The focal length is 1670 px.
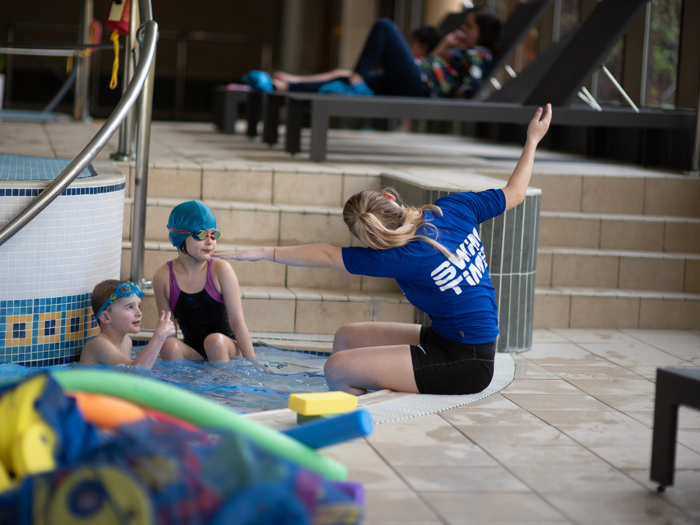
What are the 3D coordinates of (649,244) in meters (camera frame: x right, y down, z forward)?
(1.82, -0.11, 10.19)

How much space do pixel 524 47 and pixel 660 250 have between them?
8.57 metres

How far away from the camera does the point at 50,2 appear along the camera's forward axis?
84.5ft

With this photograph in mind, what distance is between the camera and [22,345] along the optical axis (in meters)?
7.01

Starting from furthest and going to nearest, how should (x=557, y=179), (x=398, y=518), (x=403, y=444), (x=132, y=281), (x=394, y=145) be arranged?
(x=394, y=145), (x=557, y=179), (x=132, y=281), (x=403, y=444), (x=398, y=518)

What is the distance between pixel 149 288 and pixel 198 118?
18580mm

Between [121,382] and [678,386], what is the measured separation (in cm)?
167

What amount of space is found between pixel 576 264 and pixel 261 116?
7.05 metres

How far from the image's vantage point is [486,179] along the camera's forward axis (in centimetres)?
915

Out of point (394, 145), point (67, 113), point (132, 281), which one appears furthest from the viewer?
point (67, 113)

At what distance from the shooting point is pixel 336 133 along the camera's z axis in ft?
64.7

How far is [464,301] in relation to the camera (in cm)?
645

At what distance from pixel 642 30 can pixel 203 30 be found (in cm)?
1457

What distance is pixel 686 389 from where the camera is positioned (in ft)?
15.1

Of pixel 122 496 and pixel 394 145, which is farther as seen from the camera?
pixel 394 145

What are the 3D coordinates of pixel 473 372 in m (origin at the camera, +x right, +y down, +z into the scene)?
(0.48, 0.43, 6.50)

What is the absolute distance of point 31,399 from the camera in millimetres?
3638

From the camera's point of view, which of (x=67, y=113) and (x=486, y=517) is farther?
(x=67, y=113)

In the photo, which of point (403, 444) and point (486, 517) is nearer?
point (486, 517)

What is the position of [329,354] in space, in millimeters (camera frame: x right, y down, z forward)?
(-97, 444, 8031)

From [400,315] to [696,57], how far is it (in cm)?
452

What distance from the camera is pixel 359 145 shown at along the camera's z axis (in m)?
15.5

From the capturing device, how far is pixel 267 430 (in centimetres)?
380
